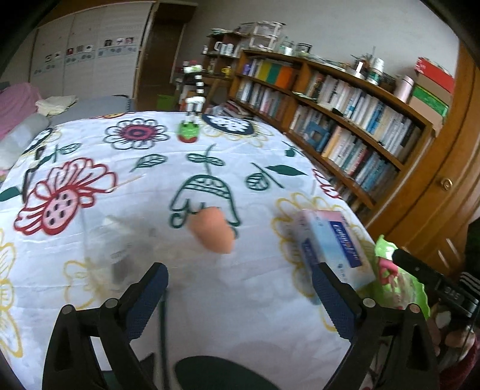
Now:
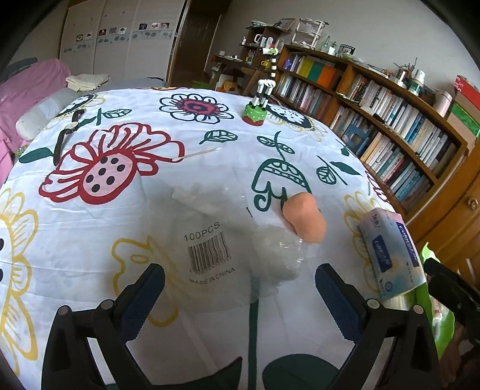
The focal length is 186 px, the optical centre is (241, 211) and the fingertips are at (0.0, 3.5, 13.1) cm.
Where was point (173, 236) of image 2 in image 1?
[103, 256]
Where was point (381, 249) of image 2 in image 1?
[311, 253]
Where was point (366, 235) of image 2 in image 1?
[297, 238]
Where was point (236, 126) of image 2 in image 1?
[168, 147]
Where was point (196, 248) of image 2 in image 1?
[116, 264]
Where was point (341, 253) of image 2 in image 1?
[263, 260]
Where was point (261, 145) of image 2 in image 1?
[188, 163]
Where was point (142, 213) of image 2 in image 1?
[82, 240]
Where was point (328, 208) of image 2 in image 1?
[253, 216]
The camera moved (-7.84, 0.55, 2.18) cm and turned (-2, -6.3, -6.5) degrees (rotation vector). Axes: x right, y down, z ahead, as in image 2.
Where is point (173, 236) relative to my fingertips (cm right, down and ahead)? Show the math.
Same point in image 1: (103, 256)
Lens distortion: too large to triangulate
Depth ~ 15.1 cm
Right of the camera ~ -5.8 cm
Down from the camera ~ 2.2 cm
From the fingertips = (right, down, depth) - fingertips = (-5.8, 2.2, 15.1) - (0.0, 3.5, 13.1) = (-5.8, -1.3, 2.0) cm
Is that point where the fingertips would close? no
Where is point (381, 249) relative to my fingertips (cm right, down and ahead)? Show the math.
Same point in image 1: (311, 253)
Lens distortion: too large to triangulate
Depth ~ 18.7 cm
Right of the camera ~ 18.3 cm
Down from the camera ~ 5.0 cm
From the fingertips = (right, down, depth) - fingertips = (18.3, 5.0, 18.7) - (0.0, 3.5, 13.1) = (18.3, 1.5, 5.6) cm
Is that point where the fingertips would close? no
